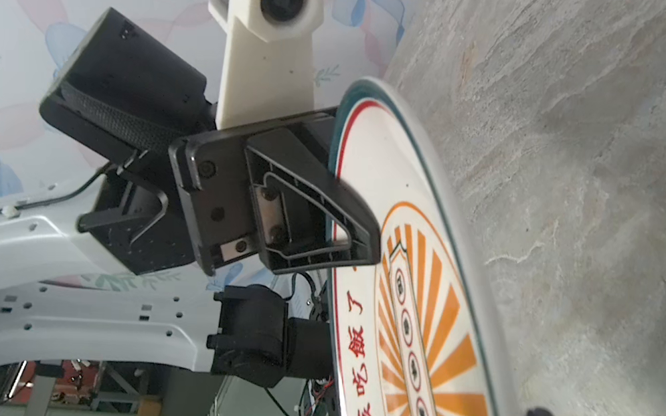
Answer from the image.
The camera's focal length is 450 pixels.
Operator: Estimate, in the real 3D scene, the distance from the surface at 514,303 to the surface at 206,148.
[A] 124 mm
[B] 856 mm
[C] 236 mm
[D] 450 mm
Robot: [C]
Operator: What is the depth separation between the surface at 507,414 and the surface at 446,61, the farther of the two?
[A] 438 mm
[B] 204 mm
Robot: [A]
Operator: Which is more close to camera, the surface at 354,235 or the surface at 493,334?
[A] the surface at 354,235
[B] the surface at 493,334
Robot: [B]
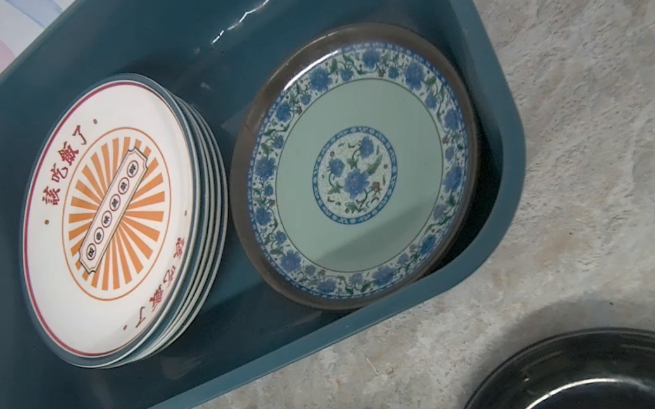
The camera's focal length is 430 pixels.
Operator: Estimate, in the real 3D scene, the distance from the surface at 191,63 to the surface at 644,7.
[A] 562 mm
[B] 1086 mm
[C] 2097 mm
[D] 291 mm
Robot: [D]
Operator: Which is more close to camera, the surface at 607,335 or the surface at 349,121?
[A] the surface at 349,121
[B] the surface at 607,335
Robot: [B]
